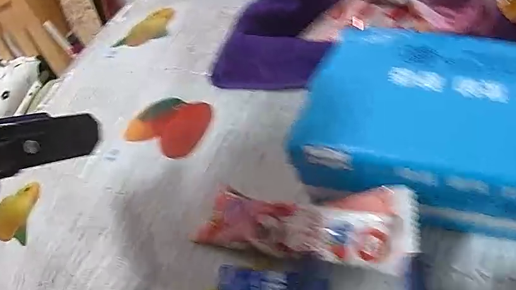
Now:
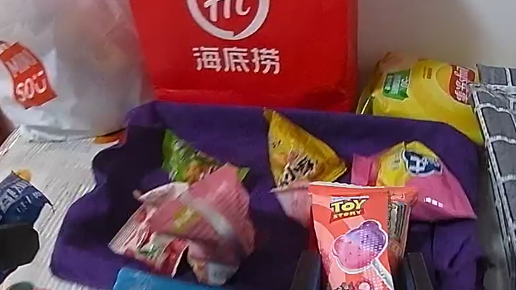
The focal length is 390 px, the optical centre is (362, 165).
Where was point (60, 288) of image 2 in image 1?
[222, 97]
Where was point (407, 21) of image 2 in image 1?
out of view
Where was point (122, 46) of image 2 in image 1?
out of view
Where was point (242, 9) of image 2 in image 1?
out of view
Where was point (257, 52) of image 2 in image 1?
out of view
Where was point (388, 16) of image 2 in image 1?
out of view
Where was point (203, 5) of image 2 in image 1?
out of view
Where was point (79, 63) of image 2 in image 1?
out of view
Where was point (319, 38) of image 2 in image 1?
out of view
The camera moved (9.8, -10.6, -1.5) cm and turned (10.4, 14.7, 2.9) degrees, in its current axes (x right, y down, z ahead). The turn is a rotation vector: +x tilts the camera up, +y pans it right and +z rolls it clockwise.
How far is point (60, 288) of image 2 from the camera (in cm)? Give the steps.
Same point in image 1: (222, 97)
Lens distortion: too large to triangulate
Depth by eye ≈ 25.5 cm
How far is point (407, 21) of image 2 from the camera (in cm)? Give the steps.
Same point in image 1: out of view, so can't triangulate
Depth by eye ≈ 43.7 cm
